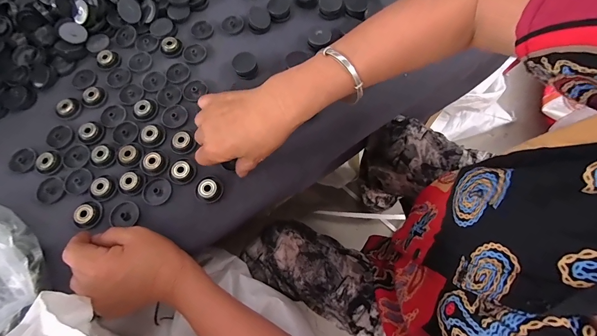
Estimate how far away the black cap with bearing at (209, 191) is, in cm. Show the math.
Endpoints: (195, 189), (223, 189)
Actual size ≈ 3.3 cm
Size in the image = 223 − 195 = 28 px
Focal length ≈ 300 px
Depth = focal length × actual size / size in the image = 300 × 3.3 / 28 = 35.4 cm
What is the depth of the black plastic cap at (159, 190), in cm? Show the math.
Endpoints: (143, 191), (171, 191)
Actual size ≈ 3.4 cm
Size in the image = 171 − 143 = 28 px
Depth = focal length × actual size / size in the image = 300 × 3.4 / 28 = 36.4 cm
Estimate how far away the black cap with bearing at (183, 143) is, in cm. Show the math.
Endpoints: (170, 142), (194, 142)
Actual size ≈ 3.0 cm
Size in the image = 194 − 170 = 24 px
Depth = focal length × actual size / size in the image = 300 × 3.0 / 24 = 37.5 cm
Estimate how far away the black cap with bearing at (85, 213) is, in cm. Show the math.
Endpoints: (73, 214), (101, 214)
Actual size ≈ 3.4 cm
Size in the image = 101 − 73 = 28 px
Depth = focal length × actual size / size in the image = 300 × 3.4 / 28 = 36.4 cm
